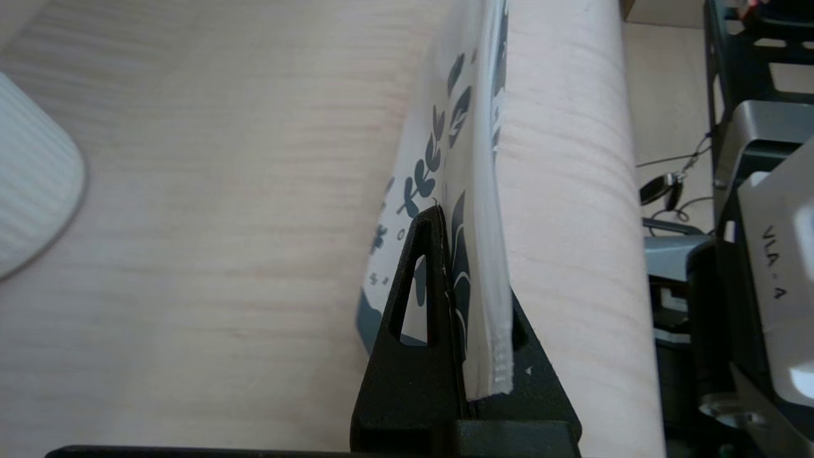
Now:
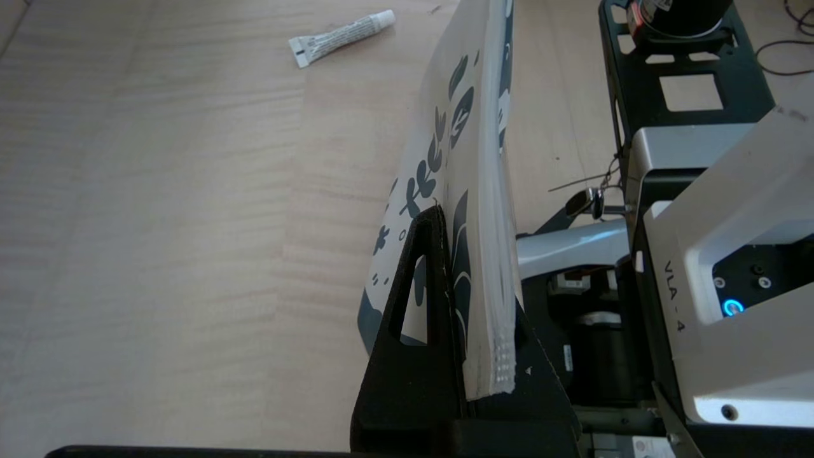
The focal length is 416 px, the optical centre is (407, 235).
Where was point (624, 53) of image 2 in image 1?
[732, 34]
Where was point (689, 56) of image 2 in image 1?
[803, 43]
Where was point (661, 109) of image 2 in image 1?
[768, 89]
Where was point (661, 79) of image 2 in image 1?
[771, 64]
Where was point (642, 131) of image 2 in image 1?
[746, 103]
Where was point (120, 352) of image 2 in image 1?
[219, 135]
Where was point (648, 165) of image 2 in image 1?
[750, 136]
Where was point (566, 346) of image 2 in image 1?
hidden
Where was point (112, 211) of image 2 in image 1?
[230, 26]
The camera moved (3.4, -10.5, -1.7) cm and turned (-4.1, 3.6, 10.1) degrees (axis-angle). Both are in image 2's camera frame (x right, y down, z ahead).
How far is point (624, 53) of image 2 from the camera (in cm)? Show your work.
Match in image 1: (732, 34)
Lens distortion: small
Corrected for the turn = (732, 34) rotated by (4.1, -3.6, -10.1) degrees = (662, -47)
Shift in y = -47 - 53 = -100 px
Pixels from centre = -47 - 235 = -282 px
Depth = (focal length × move down - pixels from centre × move ahead) / shift = (416 × (-10.5) - (-282) × (-1.7)) / (-100) = (-4368 - 479.4) / (-100) = -4847.4 / (-100) = 48.5 cm
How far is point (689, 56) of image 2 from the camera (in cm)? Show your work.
Match in image 1: (803, 43)
Lens distortion: small
Corrected for the turn = (803, 43) rotated by (4.1, -3.6, -10.1) degrees = (730, -47)
Shift in y = -47 - 56 = -103 px
Pixels from centre = -47 - 235 = -282 px
Depth = (focal length × move down - pixels from centre × move ahead) / shift = (416 × (-10.5) - (-282) × (-1.7)) / (-103) = (-4368 - 479.4) / (-103) = -4847.4 / (-103) = 47.1 cm
